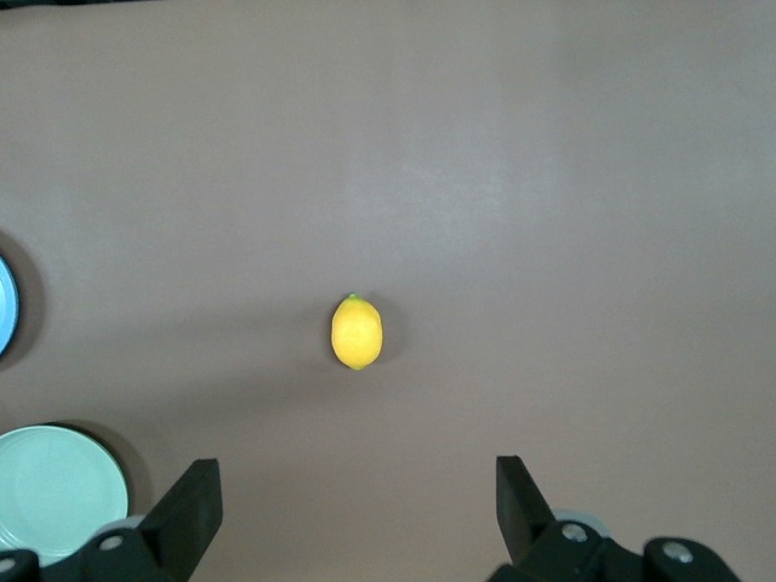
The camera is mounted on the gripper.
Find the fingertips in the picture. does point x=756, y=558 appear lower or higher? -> lower
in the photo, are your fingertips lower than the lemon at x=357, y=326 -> yes
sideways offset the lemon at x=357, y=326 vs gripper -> 2.5 centimetres to the left
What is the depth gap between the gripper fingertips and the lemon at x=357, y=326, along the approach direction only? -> 38.6 centimetres
